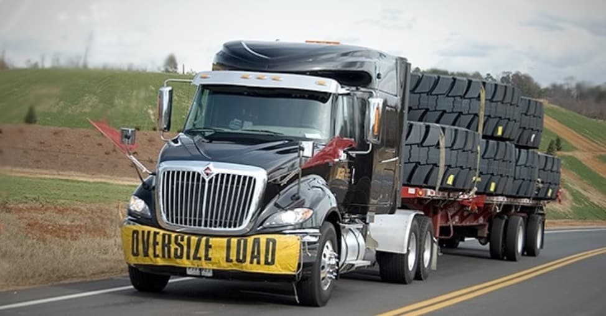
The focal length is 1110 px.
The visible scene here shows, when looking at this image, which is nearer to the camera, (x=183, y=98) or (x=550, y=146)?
(x=183, y=98)

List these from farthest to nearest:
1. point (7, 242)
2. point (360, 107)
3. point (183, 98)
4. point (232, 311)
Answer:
point (183, 98) → point (7, 242) → point (360, 107) → point (232, 311)

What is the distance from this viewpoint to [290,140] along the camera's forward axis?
1360 centimetres

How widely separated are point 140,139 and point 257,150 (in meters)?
38.6

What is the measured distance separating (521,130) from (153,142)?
30300 mm

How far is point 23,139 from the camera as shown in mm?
10750

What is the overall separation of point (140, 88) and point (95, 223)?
14.4 meters

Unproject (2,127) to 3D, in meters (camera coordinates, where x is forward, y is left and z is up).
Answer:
(10.12, 2.75, 0.28)

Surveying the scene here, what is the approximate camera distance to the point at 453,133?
1922 cm

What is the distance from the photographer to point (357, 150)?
14.8 m

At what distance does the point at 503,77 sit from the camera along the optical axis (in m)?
28.5

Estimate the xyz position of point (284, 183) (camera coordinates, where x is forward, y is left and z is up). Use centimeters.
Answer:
(1277, 22, -29)

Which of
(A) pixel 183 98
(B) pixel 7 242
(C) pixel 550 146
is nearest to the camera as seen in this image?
(B) pixel 7 242

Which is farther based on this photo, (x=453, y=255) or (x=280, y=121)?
(x=453, y=255)

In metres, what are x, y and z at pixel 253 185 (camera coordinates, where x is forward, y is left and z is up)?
(12.48, 0.56, -0.30)

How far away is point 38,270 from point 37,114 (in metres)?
4.86

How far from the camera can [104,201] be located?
111ft

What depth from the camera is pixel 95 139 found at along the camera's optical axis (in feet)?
161

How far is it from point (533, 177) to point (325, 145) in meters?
12.4

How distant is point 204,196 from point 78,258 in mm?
4944

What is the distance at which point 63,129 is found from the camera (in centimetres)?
3912

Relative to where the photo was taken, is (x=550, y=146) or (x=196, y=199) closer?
(x=196, y=199)

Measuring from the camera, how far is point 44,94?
10195mm
